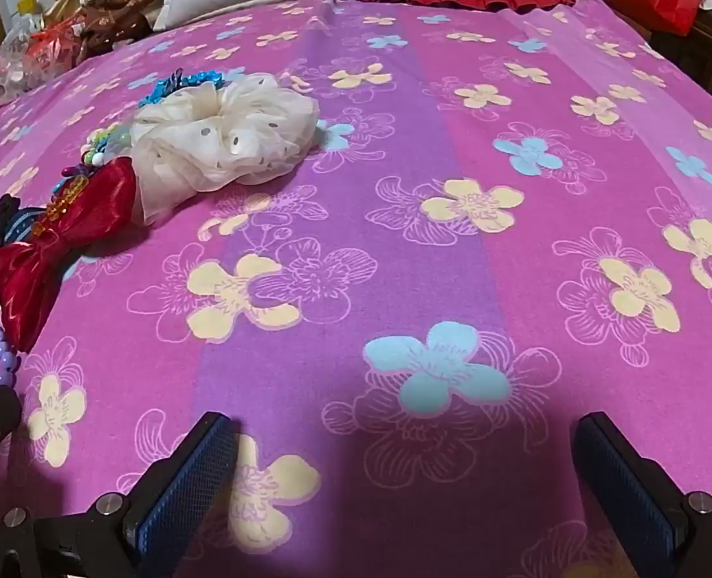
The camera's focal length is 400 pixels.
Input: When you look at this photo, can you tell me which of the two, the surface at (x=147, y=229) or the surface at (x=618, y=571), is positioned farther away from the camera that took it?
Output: the surface at (x=147, y=229)
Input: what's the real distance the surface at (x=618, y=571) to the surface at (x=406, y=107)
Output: 252mm
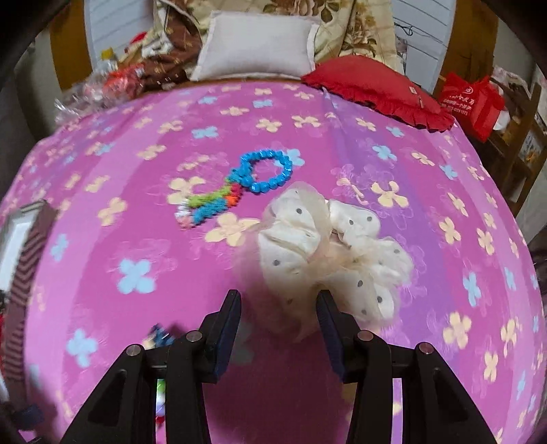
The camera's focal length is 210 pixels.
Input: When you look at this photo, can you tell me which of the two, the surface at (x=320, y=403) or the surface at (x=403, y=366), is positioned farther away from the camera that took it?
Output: the surface at (x=320, y=403)
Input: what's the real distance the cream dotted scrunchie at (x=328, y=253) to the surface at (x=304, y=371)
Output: 81mm
